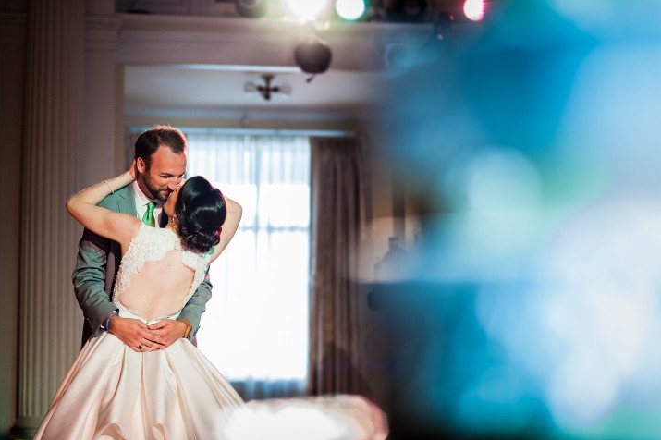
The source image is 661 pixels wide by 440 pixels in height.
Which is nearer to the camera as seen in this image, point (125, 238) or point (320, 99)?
point (125, 238)

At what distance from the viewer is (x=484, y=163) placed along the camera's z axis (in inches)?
218

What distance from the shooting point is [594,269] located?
434 centimetres

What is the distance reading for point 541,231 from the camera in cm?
474

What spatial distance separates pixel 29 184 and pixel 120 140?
0.70 metres

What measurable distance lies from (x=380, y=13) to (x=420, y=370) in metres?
2.85

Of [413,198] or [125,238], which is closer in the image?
[125,238]

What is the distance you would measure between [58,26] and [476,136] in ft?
9.74

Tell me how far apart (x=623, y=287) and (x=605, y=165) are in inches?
26.8

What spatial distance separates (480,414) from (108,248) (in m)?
3.75

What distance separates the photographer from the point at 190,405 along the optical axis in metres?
2.12

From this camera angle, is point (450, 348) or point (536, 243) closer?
point (536, 243)

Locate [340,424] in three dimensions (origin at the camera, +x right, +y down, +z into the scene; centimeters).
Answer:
(3, 67, 248)

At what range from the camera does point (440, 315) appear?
5880 millimetres

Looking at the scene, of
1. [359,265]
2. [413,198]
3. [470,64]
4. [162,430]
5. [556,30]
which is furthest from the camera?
[359,265]

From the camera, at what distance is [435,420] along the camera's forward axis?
580 centimetres

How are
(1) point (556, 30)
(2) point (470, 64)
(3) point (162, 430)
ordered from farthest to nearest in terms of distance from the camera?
(2) point (470, 64) → (1) point (556, 30) → (3) point (162, 430)

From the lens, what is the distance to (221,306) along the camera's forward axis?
305 inches

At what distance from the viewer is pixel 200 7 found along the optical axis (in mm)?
5284

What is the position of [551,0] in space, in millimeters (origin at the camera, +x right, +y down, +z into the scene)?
(1342, -1334, 4574)

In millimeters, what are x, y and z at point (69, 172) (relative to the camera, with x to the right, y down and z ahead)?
(-1621, -296, 4682)

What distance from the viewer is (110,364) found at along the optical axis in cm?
213

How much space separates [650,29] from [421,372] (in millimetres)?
3280
